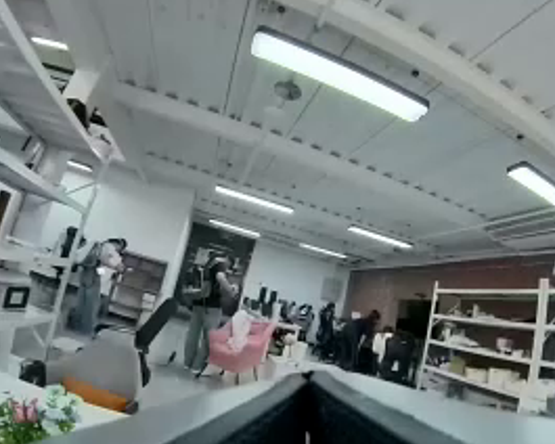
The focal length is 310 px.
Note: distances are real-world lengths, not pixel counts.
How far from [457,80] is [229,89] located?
202.2 cm

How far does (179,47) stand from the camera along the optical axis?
245.8 centimetres

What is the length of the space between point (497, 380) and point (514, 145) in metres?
2.917

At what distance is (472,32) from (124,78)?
3.262 m

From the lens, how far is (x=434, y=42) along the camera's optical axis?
1.686 metres

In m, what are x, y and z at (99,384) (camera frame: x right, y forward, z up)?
(-0.828, 1.277, -0.746)

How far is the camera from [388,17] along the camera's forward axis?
5.289ft

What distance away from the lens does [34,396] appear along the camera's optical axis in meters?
0.667

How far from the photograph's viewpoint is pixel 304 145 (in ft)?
11.582

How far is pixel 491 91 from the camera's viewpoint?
5.789 feet

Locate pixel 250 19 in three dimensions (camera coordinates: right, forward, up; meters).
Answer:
(-0.207, 2.004, 1.424)

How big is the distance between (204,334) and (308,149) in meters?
2.563

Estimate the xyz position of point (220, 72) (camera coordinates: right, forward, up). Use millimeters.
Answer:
(-520, 2677, 1347)

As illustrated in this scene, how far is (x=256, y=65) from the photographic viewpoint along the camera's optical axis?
2475mm

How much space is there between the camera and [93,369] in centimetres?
130.2

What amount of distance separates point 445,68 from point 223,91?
203.7 cm

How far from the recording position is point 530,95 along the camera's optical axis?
1794 mm

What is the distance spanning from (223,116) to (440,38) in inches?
92.20
